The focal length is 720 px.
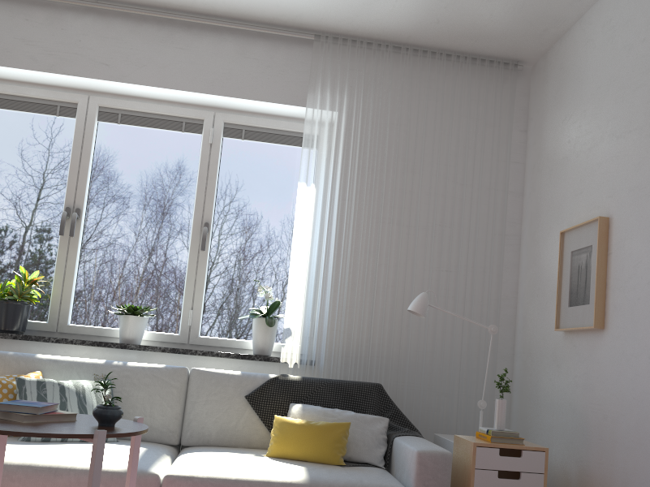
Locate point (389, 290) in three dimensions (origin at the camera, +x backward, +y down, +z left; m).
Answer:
(-4.23, 0.28, -0.38)

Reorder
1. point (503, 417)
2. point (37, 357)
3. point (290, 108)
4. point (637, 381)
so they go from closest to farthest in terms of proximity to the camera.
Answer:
point (637, 381) < point (503, 417) < point (37, 357) < point (290, 108)

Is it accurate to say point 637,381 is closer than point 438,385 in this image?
Yes

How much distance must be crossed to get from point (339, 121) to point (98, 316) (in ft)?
6.08

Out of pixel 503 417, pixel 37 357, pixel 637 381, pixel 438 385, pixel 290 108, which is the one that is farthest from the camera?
pixel 290 108

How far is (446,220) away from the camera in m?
4.33

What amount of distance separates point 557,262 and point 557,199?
1.19 feet

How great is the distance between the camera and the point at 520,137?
14.9 ft

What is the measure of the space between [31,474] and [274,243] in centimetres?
208

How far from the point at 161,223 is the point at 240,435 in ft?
4.84

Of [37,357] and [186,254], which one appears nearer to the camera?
[37,357]

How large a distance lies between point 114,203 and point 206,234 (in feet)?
2.00

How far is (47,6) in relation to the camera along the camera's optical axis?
4.33 m

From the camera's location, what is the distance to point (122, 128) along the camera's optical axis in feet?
14.8

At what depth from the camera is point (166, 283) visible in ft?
14.5

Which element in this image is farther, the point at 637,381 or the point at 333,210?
the point at 333,210

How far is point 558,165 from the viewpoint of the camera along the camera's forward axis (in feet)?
13.1

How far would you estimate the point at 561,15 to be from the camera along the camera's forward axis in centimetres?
392

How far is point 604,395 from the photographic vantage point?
316cm

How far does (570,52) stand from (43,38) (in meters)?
3.02

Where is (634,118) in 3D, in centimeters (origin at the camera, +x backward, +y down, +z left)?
(-321, -56, -139)

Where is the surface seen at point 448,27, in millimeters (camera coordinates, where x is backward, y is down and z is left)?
(-4194, -1249, -714)

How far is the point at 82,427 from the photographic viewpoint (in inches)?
87.4
